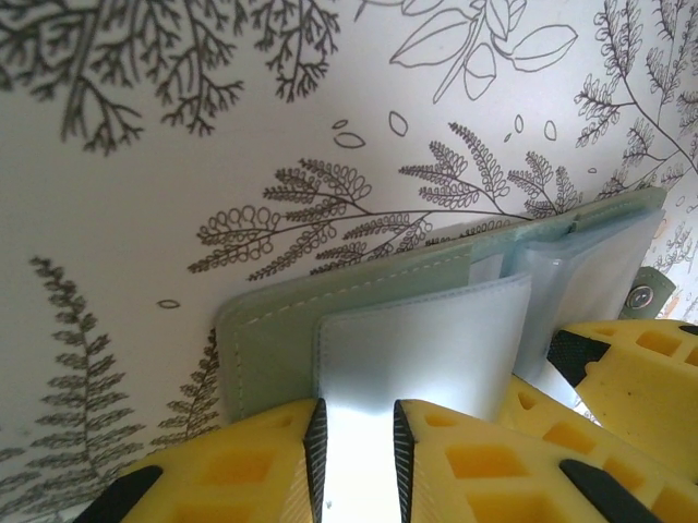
Q1. How far must I translate sideways so my jaws align with the card holder at (274, 328)?
A1. left 0.6 inches

Q2. In the gripper's camera frame: up or down to point at the card holder at (274, 328)?
A2. up

